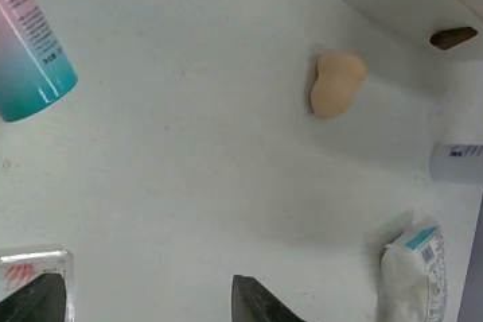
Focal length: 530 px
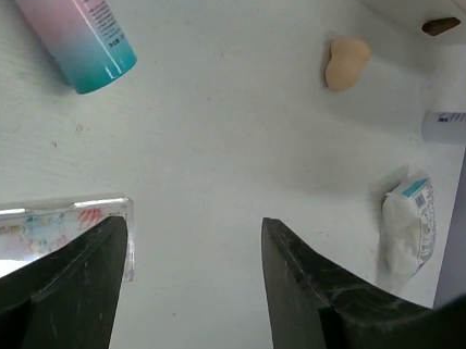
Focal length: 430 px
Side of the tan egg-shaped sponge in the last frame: right.
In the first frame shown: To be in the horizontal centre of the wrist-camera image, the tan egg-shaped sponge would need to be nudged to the left.
